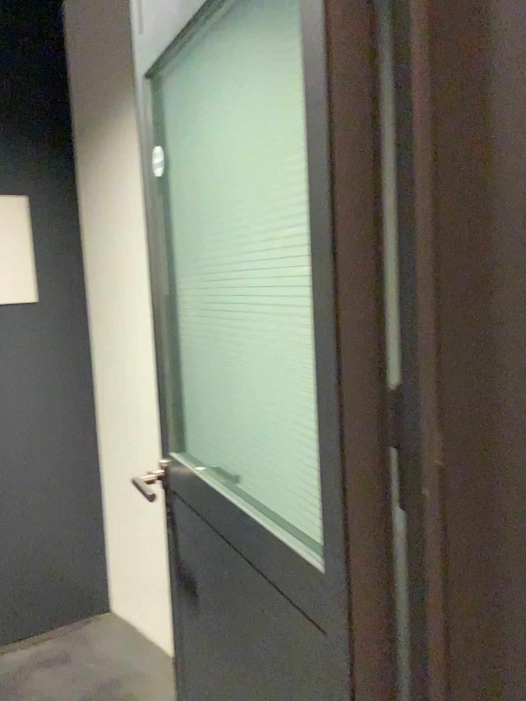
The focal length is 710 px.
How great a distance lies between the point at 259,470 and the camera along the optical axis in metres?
1.08

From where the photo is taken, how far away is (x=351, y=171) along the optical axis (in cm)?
81

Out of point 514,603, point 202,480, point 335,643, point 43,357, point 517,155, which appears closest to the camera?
point 517,155

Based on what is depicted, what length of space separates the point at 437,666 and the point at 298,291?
1.51 feet

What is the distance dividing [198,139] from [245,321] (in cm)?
35

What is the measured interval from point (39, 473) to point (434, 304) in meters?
2.53

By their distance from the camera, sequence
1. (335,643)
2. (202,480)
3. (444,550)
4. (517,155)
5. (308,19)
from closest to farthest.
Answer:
(517,155) → (444,550) → (308,19) → (335,643) → (202,480)

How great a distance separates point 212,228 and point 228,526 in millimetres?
499

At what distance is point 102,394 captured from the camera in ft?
9.61

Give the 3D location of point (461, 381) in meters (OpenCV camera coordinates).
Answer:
(0.20, 0.03, 0.72)

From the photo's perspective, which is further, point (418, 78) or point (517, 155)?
point (418, 78)

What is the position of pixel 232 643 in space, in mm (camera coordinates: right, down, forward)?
(-53, 504, 1211)

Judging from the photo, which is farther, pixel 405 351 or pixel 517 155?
pixel 405 351

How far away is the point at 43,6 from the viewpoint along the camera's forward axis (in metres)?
2.81

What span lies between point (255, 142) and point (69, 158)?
2172 mm

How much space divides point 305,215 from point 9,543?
8.12ft

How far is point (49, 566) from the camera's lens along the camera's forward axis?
297 cm

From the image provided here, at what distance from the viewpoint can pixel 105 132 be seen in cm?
252

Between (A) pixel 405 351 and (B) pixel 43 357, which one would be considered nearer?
(A) pixel 405 351

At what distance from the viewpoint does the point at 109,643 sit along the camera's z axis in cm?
281

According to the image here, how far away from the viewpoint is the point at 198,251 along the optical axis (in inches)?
48.8

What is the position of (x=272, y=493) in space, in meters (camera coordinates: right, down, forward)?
(0.01, 0.21, 1.05)

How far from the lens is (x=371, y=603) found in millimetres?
866
